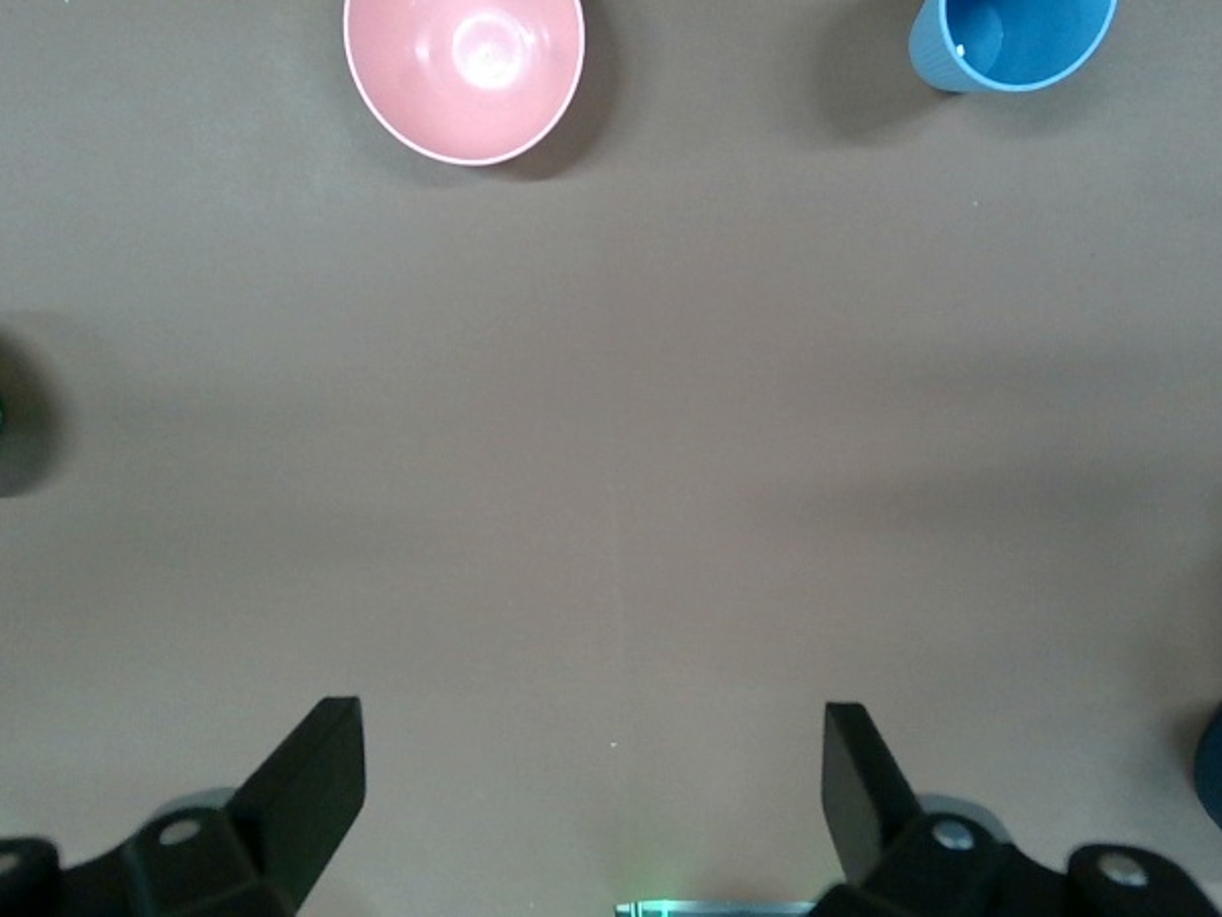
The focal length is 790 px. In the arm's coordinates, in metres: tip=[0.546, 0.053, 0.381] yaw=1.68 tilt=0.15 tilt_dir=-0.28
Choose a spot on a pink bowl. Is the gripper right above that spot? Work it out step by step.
Pink bowl: pixel (466, 35)
Where the gripper would land: (663, 379)
Error right in the picture ≈ -0.117 m
Error up in the picture ≈ 0.214 m
Picture right, in the arm's axes = (cos(yaw), sin(yaw)) = (cos(1.68), sin(1.68)) = (-0.109, 0.994)
Picture up, in the arm's axes = (-sin(yaw), cos(yaw)) = (-0.994, -0.109)
Move = error right × picture right + error up × picture up = -0.117 × (-0.109, 0.994) + 0.214 × (-0.994, -0.109) = (-0.200, -0.140) m
Goal = tip + move = (0.546, 0.053) + (-0.200, -0.140) = (0.346, -0.087) m
Length of the move = √((-0.200)² + (-0.140)²) = 0.244 m
Lined up (within 0.02 m)? 0.244 ≥ 0.02, so no
